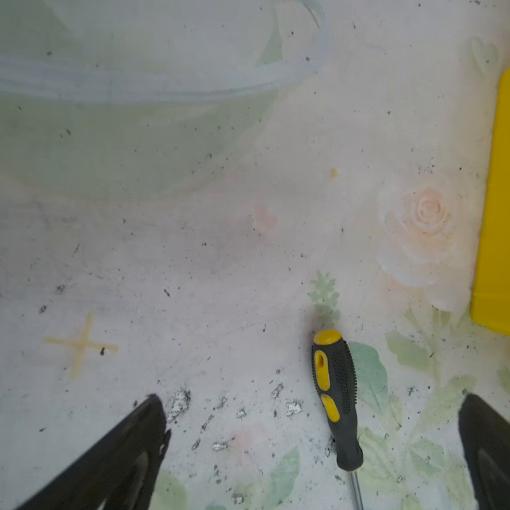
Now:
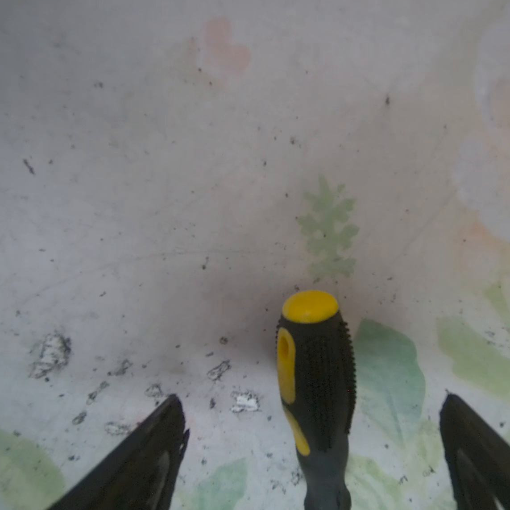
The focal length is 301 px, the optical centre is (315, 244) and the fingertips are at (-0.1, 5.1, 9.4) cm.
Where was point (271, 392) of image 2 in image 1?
[308, 397]
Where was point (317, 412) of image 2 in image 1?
[342, 390]
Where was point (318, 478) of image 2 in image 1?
[345, 433]
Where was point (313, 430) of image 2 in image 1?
[340, 400]
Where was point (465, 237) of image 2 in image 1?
[389, 288]
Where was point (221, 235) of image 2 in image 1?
[272, 310]
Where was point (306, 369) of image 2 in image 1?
[334, 367]
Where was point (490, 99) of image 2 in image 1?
[386, 222]
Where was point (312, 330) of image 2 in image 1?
[333, 347]
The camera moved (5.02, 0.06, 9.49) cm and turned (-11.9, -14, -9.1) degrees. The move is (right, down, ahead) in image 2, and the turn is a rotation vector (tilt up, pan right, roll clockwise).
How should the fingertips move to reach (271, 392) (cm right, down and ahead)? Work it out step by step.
Match in image 1: (308, 397)
Lens distortion: small
Corrected for the turn = (308, 397) rotated by (11.9, 14, 9.1) degrees = (362, 329)
Disparity in x = 362 - 271 = 91 px
Pixels from centre = 362 - 315 = 47 px
Depth = (focal length * move right - pixels from centre * move ahead) / disparity = (301 * 5.02 - 47 * 9.49) / 91 = (1511.02 - 446.03) / 91 = 1064.99 / 91 = 11.7 cm
Right of the camera ≈ -1.7 cm
Down from the camera ≈ 5.3 cm
From the fingertips = (right, down, depth) - fingertips = (-1.7, 5.3, 11.7) - (-0.1, 5.1, 9.4) = (-1.6, 0.2, 2.3) cm
Is that point where the fingertips would close? no
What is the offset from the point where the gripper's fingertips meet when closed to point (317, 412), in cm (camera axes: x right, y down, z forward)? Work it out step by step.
Match in image 1: (342, 390)
Lens distortion: small
Corrected for the turn = (342, 390) rotated by (11.9, 14, 9.1) degrees = (396, 331)
Disparity in y = 331 - 412 = -81 px
Pixels from centre = 331 - 244 = 87 px
Depth = (focal length * move down - pixels from centre * move ahead) / disparity = (301 * 0.06 - 87 * 9.49) / (-81) = (18.06 - 825.63) / (-81) = -807.57 / (-81) = 10.0 cm
Right of the camera ≈ 0.1 cm
Down from the camera ≈ 5.2 cm
From the fingertips = (right, down, depth) - fingertips = (0.1, 5.2, 10.0) - (-0.1, 5.1, 9.4) = (0.2, 0.1, 0.6) cm
Is that point where the fingertips would close? yes
